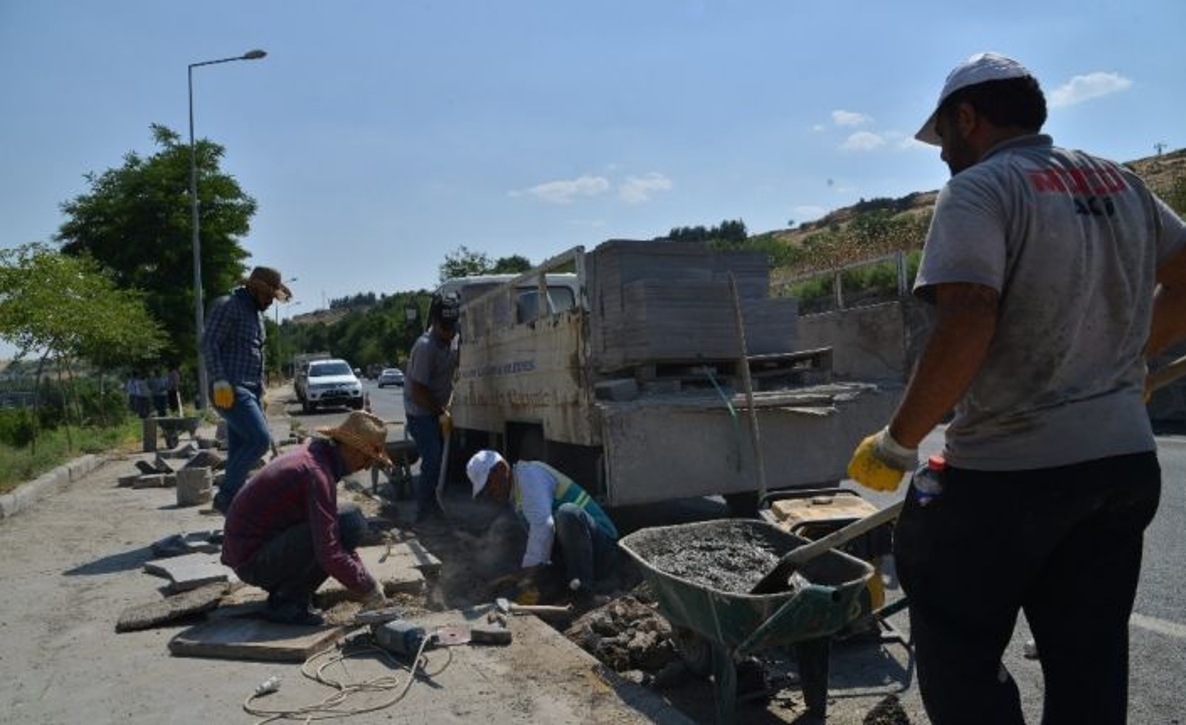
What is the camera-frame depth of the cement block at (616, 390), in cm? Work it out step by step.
Opposite edges: (594, 391), (638, 388)
Physical size across the view ≈ 27.3 cm
Size in pixels = √((638 − 594)² + (391 − 388)²) = 44 px
Focal length ≈ 890 px
Distance from the camera = focal length × physical size ÷ size in pixels = 890 × 27.3 ÷ 44 = 552.2 cm
